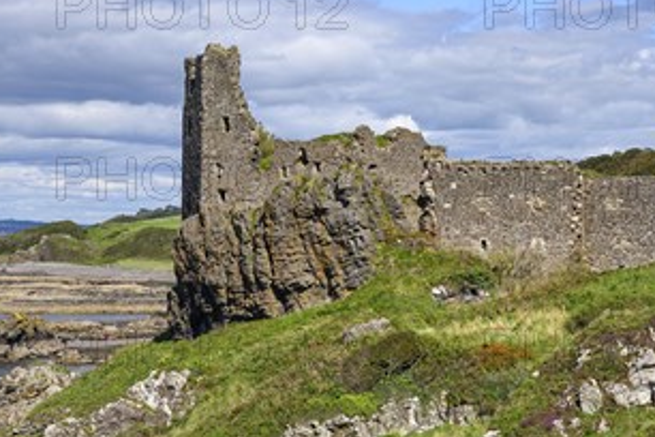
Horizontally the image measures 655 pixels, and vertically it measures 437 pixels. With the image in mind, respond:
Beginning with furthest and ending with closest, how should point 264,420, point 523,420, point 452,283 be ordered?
point 452,283 → point 264,420 → point 523,420

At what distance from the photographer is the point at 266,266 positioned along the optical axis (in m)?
49.7

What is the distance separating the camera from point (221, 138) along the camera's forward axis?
168 ft

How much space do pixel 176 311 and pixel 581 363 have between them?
86.7ft

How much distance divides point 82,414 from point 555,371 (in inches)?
751

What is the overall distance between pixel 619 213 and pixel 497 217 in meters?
4.99

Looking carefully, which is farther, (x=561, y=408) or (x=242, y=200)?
(x=242, y=200)

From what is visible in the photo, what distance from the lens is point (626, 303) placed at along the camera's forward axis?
4063 centimetres

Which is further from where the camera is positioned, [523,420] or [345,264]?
[345,264]

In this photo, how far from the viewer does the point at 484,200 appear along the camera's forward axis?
5005cm

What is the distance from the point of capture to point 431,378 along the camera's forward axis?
3778 cm

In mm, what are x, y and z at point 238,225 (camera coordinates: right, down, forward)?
(-3888, 329, 50428)

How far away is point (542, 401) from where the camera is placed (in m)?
31.2

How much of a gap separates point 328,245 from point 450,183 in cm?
600

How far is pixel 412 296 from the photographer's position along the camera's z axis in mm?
46045

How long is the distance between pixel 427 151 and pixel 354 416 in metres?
17.3

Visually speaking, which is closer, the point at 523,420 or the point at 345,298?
the point at 523,420

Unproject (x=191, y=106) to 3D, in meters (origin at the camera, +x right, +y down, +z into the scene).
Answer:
(-6.23, -5.15, 52.83)

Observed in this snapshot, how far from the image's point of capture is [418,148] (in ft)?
167

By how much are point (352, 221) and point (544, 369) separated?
1714cm

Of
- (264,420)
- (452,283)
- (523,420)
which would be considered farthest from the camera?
(452,283)

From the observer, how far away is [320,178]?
165ft

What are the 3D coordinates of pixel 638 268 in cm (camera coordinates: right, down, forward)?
(1230, 200, 4648)
